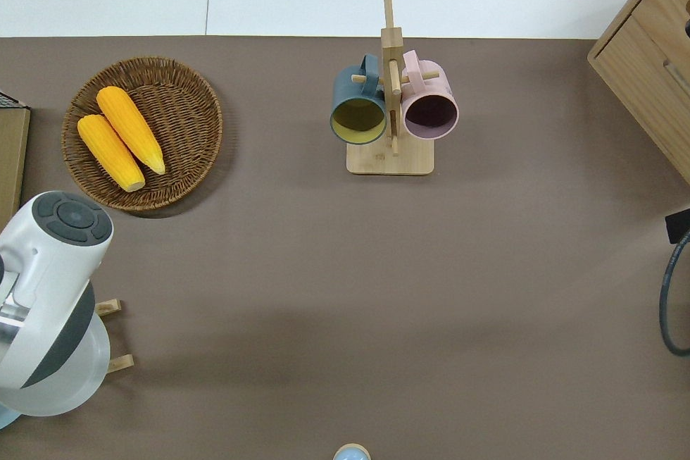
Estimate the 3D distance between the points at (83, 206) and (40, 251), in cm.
6.0
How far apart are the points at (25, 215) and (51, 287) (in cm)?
6.9
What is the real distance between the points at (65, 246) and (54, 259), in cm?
1.4
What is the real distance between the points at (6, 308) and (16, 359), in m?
0.044
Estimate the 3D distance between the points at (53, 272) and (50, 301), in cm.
2.5
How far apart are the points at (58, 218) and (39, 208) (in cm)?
1.7
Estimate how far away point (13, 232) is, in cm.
44.5
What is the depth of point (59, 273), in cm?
43.9
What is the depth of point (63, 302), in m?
0.440
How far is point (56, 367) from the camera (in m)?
0.442
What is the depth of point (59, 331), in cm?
43.3
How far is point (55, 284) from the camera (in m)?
0.437
